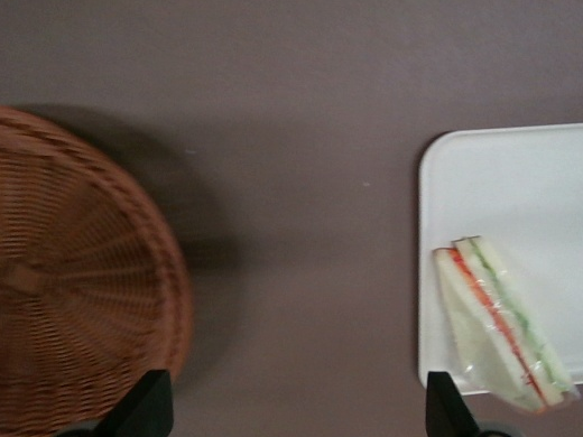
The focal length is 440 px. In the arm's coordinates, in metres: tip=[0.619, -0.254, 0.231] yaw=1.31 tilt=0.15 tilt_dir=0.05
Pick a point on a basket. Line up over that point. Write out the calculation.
Basket: at (51, 287)
Spot straight below the gripper: (307, 219)
Offset right in the picture ≈ -0.222 m
Offset up in the picture ≈ -0.052 m
Picture right, in the arm's axes = (cos(yaw), sin(yaw)) = (cos(1.31), sin(1.31)) = (0.258, 0.966)
Picture up, in the arm's axes = (-sin(yaw), cos(yaw)) = (-0.966, 0.258)
Move = offset right × picture right + offset up × picture up = -0.222 × (0.258, 0.966) + (-0.052) × (-0.966, 0.258) = (-0.007, -0.228) m
Target = tip + move = (0.619, -0.254) + (-0.007, -0.228) = (0.612, -0.482) m
Distance to move = √((-0.007)² + (-0.228)²) = 0.228 m
Lined up already (within 0.02 m)? 0.228 ≥ 0.02, so no
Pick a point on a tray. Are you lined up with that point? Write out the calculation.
Tray: at (580, 187)
Spot straight below the gripper: (307, 219)
Offset right in the picture ≈ 0.241 m
Offset up in the picture ≈ 0.023 m
Picture right, in the arm's axes = (cos(yaw), sin(yaw)) = (cos(1.31), sin(1.31)) = (0.258, 0.966)
Picture up, in the arm's axes = (-sin(yaw), cos(yaw)) = (-0.966, 0.258)
Move = offset right × picture right + offset up × picture up = 0.241 × (0.258, 0.966) + 0.023 × (-0.966, 0.258) = (0.040, 0.239) m
Target = tip + move = (0.619, -0.254) + (0.040, 0.239) = (0.659, -0.015) m
Distance to move = √(0.040² + 0.239²) = 0.242 m
Lined up (within 0.02 m)? 0.242 ≥ 0.02, so no
